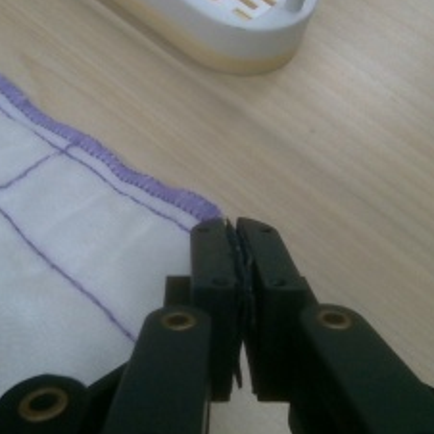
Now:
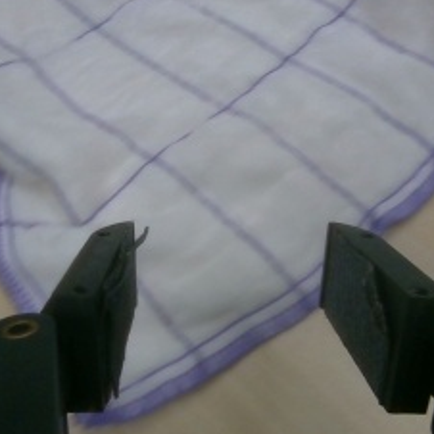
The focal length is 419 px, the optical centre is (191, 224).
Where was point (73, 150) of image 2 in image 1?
out of view
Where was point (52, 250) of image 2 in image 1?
out of view
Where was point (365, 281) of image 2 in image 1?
on the gripper
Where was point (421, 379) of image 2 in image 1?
on the gripper
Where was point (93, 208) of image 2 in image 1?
out of view
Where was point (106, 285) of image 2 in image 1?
on the gripper
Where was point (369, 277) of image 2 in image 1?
on the gripper
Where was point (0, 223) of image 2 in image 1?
out of view
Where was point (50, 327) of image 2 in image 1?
on the gripper
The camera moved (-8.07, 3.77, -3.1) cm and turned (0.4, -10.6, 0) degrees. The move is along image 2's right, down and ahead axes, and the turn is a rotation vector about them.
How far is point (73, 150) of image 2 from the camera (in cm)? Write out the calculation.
In image 1: out of view, so can't triangulate
Depth by eye: about 19.3 cm
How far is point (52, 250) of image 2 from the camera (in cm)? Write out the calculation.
In image 1: out of view, so can't triangulate
Depth by eye: about 17.3 cm
